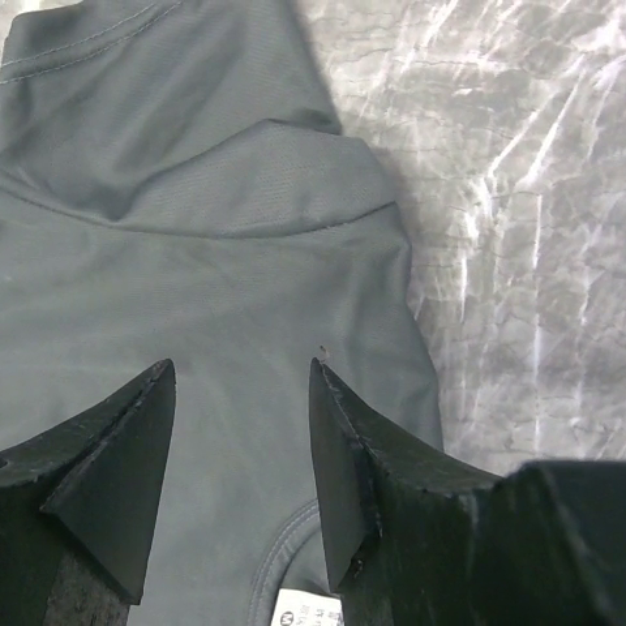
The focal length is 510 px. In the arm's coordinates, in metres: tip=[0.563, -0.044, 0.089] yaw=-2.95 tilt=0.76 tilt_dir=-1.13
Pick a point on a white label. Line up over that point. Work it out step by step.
White label: at (298, 607)
Going straight down, the gripper lands at: (285, 330)
Gap right in the picture ≈ 0.007 m
Gap up in the picture ≈ -0.133 m
Picture right, in the arm's axes = (cos(yaw), sin(yaw)) = (cos(-2.95), sin(-2.95)) = (-0.982, -0.190)
Picture up, in the arm's axes = (-sin(yaw), cos(yaw)) = (0.190, -0.982)
Move = gap right · picture right + gap up · picture up = 0.007 · (-0.982, -0.190) + (-0.133) · (0.190, -0.982) = (-0.032, 0.129) m
Goal = tip + move = (0.563, -0.044) + (-0.032, 0.129) = (0.531, 0.085) m
Distance to move = √((-0.032)² + 0.129²) = 0.133 m
Lined up to begin with (within 0.02 m)? 0.133 ≥ 0.02, so no
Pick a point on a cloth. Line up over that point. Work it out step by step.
Cloth: at (176, 205)
Going straight down, the gripper lands at: (285, 330)
Gap right in the picture ≈ -0.047 m
Gap up in the picture ≈ 0.052 m
Picture right, in the arm's axes = (cos(yaw), sin(yaw)) = (cos(-2.95), sin(-2.95)) = (-0.982, -0.190)
Picture up, in the arm's axes = (-sin(yaw), cos(yaw)) = (0.190, -0.982)
Move = gap right · picture right + gap up · picture up = -0.047 · (-0.982, -0.190) + 0.052 · (0.190, -0.982) = (0.056, -0.042) m
Goal = tip + move = (0.563, -0.044) + (0.056, -0.042) = (0.619, -0.086) m
Distance to move = √(0.056² + (-0.042)²) = 0.070 m
Lined up to begin with (within 0.02 m)? 0.070 ≥ 0.02, so no
